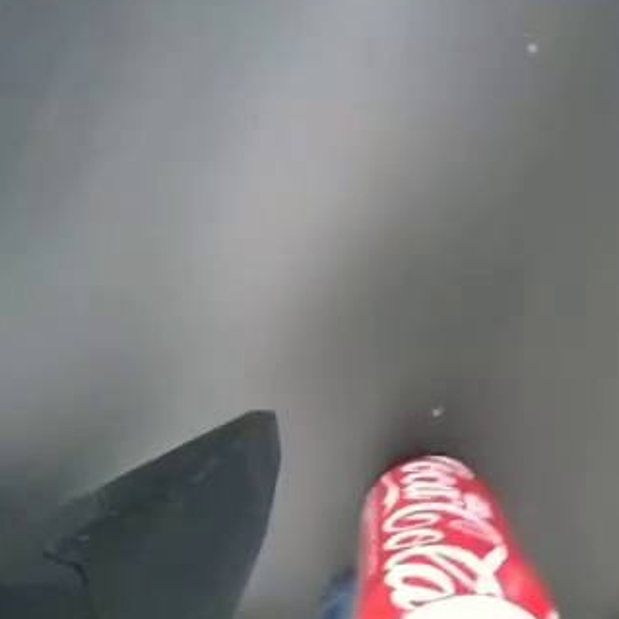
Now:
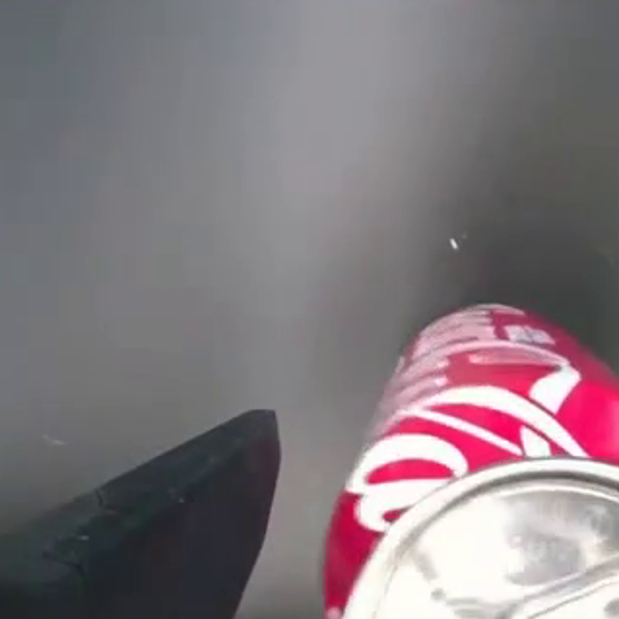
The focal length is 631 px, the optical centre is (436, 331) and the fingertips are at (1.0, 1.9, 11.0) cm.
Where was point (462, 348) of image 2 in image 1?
[441, 508]
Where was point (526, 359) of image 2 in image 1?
[480, 534]
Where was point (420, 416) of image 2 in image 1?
[421, 560]
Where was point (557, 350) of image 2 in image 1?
[494, 525]
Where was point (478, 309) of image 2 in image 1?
[444, 463]
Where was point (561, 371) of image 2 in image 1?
[498, 548]
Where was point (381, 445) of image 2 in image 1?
[398, 561]
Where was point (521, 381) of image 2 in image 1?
[478, 550]
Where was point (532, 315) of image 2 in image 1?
[478, 482]
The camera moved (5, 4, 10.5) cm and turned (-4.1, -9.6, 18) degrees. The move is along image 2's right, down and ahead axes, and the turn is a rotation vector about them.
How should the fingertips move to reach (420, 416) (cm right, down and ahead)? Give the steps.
In image 1: (421, 560)
Lens distortion: small
Corrected for the turn = (421, 560) rotated by (4.1, 9.6, -18) degrees = (590, 492)
Parallax in x = 590 - 420 = 170 px
Pixels from centre = 590 - 436 = 154 px
Depth = (focal length * move right - pixels from centre * move ahead) / parallax = (631 * 5 - 154 * 10.5) / 170 = (3155 - 1617) / 170 = 1538 / 170 = 9.0 cm
Right of the camera = (x - centre x) * depth / focal length = (420 - 436) * 9.0 / 631 = -0.2 cm
Down from the camera = (y - centre y) * depth / focal length = (416 - 331) * 9.0 / 631 = 1.2 cm
From the fingertips = (right, down, depth) - fingertips = (-0.2, 1.2, 9.0) - (1.0, 1.9, 11.0) = (-1.2, -0.7, -2.0) cm
Would closing now pinch that exact spot? maybe
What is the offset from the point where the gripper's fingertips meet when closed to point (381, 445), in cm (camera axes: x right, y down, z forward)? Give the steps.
In image 1: (398, 561)
Lens distortion: small
Corrected for the turn = (398, 561) rotated by (4.1, 9.6, -18) degrees = (567, 498)
Parallax in x = 567 - 381 = 186 px
Pixels from centre = 567 - 436 = 131 px
Depth = (focal length * move right - pixels from centre * move ahead) / parallax = (631 * 5 - 131 * 10.5) / 186 = (3155 - 1375.5) / 186 = 1779.5 / 186 = 9.6 cm
Right of the camera = (x - centre x) * depth / focal length = (381 - 436) * 9.6 / 631 = -0.8 cm
Down from the camera = (y - centre y) * depth / focal length = (445 - 331) * 9.6 / 631 = 1.7 cm
From the fingertips = (right, down, depth) - fingertips = (-0.8, 1.7, 9.6) - (1.0, 1.9, 11.0) = (-1.8, -0.2, -1.4) cm
Would closing now pinch that exact spot? yes
